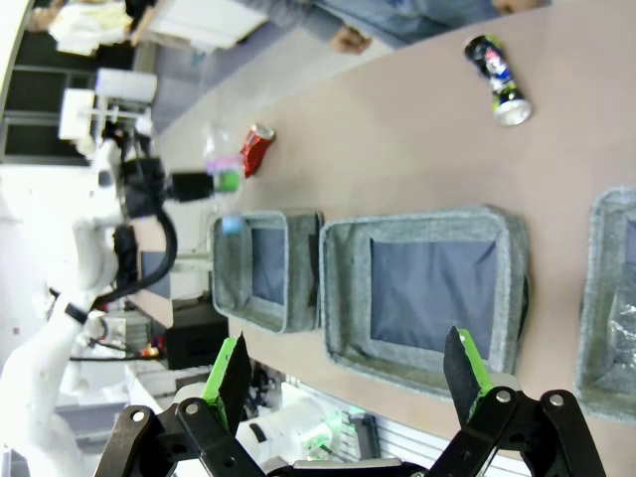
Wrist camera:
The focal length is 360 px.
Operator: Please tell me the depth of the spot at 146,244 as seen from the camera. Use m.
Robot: 2.009 meters
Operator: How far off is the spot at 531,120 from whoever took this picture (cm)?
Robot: 37.4 centimeters
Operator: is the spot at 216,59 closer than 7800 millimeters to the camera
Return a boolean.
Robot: true
